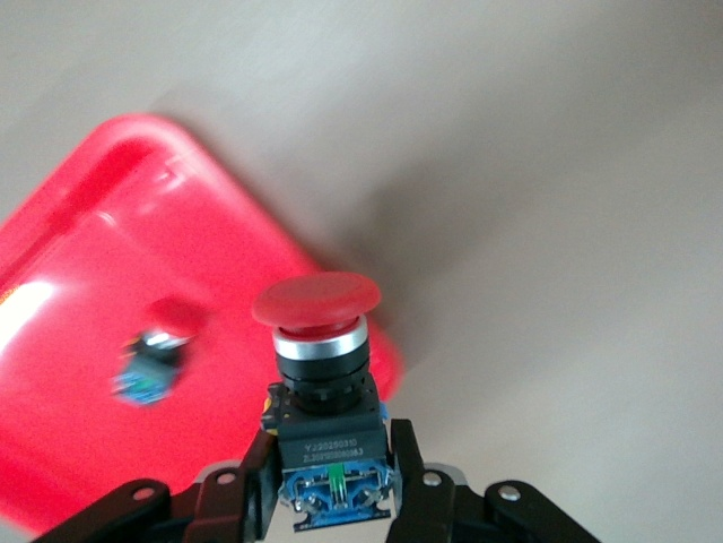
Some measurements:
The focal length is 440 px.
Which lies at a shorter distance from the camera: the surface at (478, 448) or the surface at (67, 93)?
Between the surface at (67, 93) and the surface at (478, 448), the nearer to the camera turns out to be the surface at (67, 93).
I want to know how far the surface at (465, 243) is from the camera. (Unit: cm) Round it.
The surface at (465, 243) is at a depth of 32 centimetres.
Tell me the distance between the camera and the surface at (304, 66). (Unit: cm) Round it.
The surface at (304, 66) is at a depth of 26 centimetres.
